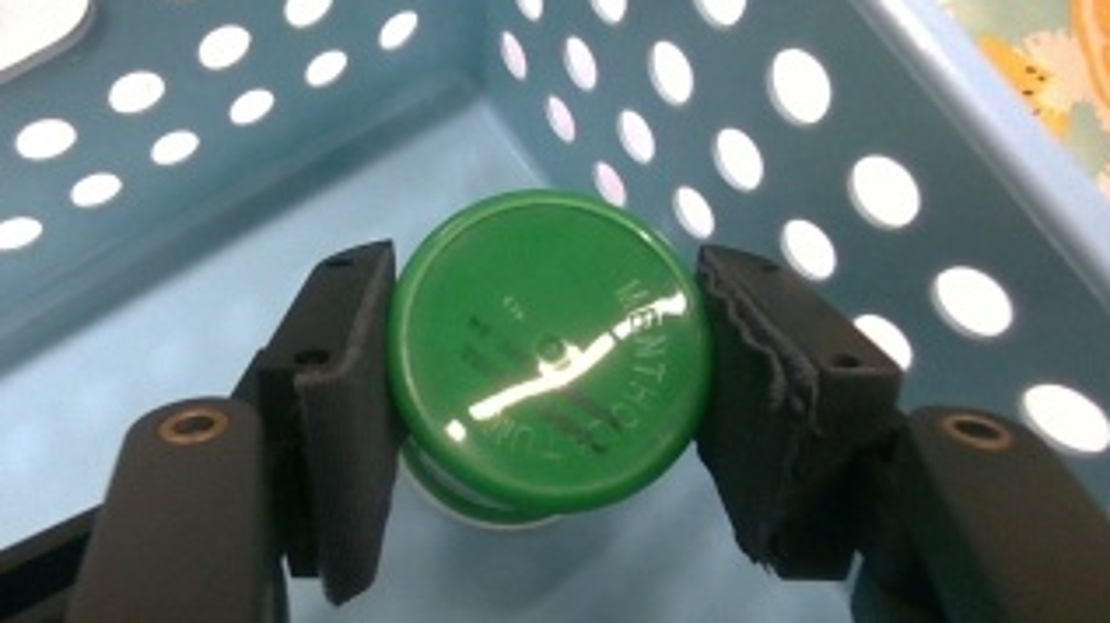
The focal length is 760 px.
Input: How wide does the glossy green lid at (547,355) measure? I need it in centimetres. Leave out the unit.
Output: 4.0
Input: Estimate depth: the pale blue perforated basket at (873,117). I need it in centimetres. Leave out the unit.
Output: 7.9
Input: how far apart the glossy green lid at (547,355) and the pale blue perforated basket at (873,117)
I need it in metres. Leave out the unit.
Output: 0.044
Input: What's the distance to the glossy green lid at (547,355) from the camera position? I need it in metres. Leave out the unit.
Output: 0.096
